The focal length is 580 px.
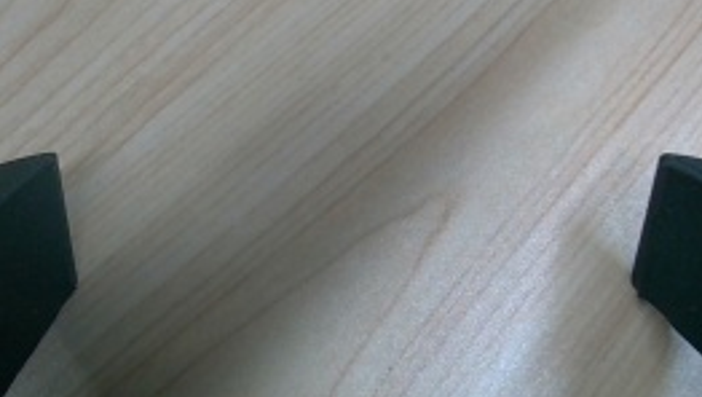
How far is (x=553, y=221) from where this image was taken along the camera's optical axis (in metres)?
0.122

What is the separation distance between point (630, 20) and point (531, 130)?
0.041m

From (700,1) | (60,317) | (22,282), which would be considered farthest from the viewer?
(700,1)

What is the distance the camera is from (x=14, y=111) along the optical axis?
125 mm

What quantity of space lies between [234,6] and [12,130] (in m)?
0.059

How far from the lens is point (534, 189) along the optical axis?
0.125 m

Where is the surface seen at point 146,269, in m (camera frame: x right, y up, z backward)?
(-0.041, -0.014, -0.114)

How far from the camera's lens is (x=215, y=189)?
12.1 cm

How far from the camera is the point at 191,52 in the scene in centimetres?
13.3

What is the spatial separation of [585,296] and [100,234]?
97 millimetres

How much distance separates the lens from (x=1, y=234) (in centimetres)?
7.2

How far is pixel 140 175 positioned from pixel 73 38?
0.041 metres

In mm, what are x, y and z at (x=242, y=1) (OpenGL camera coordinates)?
(-27, 48, -139)

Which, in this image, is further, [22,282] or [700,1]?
[700,1]

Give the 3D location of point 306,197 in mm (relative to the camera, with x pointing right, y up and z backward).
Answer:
(-9, 0, -121)

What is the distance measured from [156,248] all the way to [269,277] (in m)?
0.024

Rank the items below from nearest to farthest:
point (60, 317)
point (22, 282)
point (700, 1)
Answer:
point (22, 282) < point (60, 317) < point (700, 1)

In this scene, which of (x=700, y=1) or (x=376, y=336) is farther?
(x=700, y=1)

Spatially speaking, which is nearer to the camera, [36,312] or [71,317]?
[36,312]

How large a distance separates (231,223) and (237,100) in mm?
29

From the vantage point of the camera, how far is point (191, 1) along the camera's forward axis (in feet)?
0.454

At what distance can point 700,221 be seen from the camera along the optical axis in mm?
83

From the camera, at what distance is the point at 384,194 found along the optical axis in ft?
0.402
